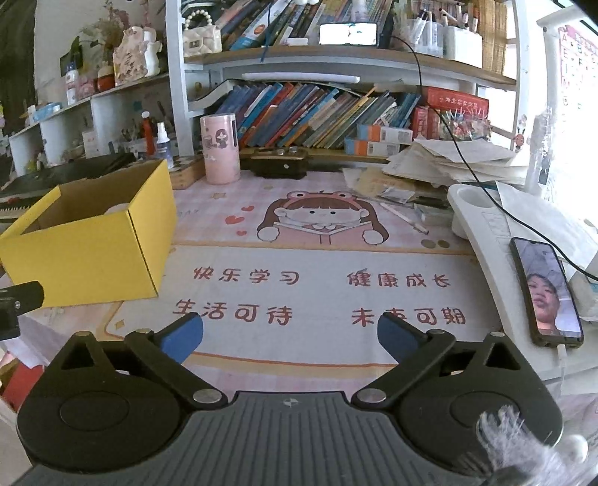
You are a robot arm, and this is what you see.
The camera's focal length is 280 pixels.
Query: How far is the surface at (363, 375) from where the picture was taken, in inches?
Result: 8.9 in
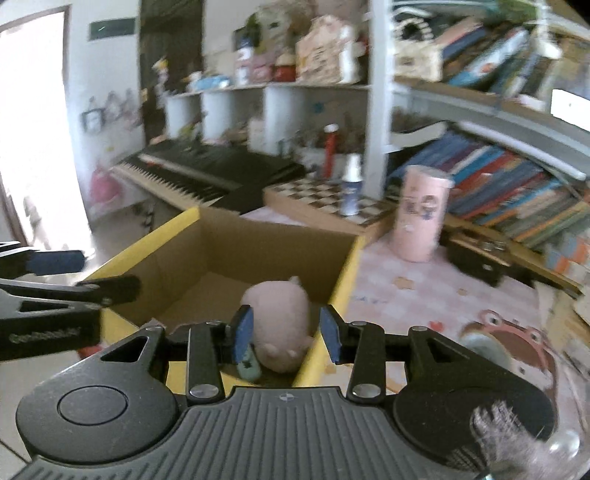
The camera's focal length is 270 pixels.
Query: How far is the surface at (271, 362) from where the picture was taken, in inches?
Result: 10.1 in
